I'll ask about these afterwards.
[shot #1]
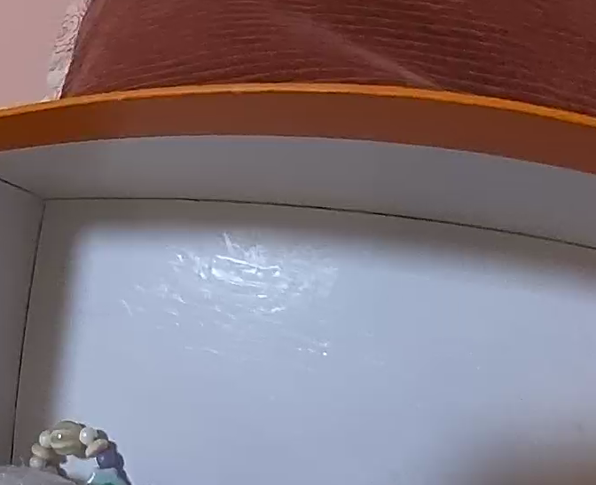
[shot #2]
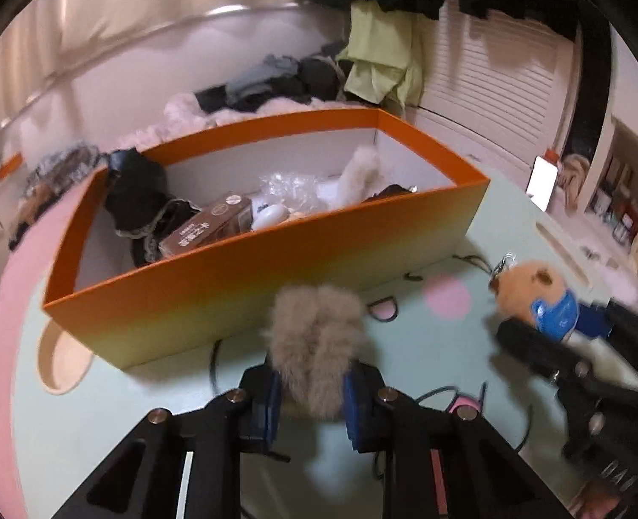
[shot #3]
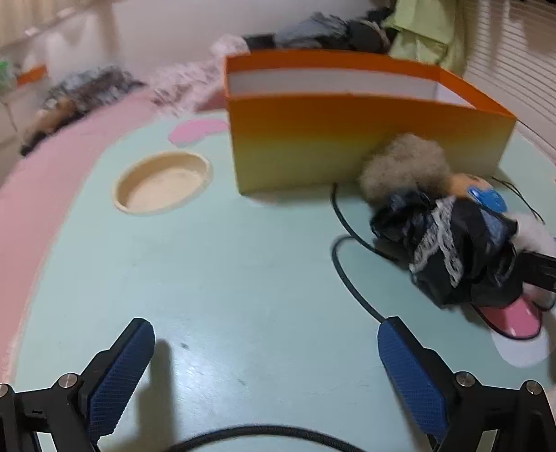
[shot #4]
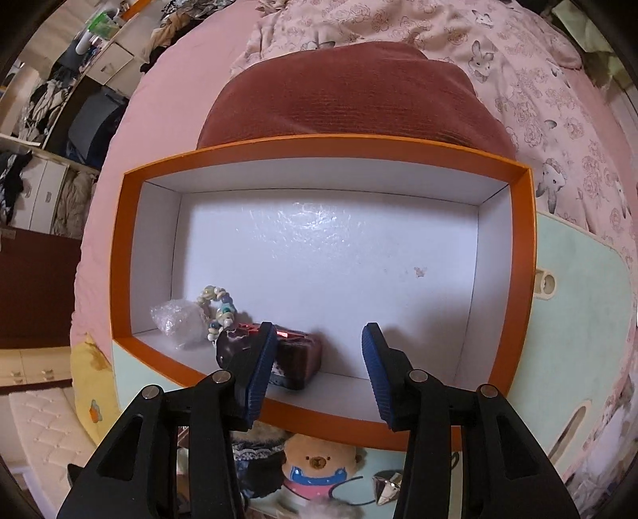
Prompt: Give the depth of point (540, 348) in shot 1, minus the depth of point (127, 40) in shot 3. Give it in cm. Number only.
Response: -86.8

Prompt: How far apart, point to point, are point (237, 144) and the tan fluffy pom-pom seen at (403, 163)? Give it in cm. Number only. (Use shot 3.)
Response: 9.6

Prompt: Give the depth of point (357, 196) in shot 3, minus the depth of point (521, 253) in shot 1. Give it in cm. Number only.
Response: 4.0

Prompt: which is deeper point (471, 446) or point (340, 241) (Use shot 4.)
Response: point (340, 241)

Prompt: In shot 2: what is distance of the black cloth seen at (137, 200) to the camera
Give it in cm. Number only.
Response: 12.5

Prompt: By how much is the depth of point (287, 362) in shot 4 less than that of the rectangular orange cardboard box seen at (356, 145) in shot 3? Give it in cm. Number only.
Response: 4.0

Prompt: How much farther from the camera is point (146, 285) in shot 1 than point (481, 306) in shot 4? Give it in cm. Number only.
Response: 4.3

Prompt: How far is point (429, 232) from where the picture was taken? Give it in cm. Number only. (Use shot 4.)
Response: 13.8

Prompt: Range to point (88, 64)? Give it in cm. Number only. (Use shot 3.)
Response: 100.9

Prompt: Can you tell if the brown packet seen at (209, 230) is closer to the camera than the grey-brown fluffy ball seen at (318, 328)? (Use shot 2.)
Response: No.

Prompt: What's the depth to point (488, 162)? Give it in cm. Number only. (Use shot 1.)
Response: 10.4

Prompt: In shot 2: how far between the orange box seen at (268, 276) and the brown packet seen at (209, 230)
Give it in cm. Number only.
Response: 4.6

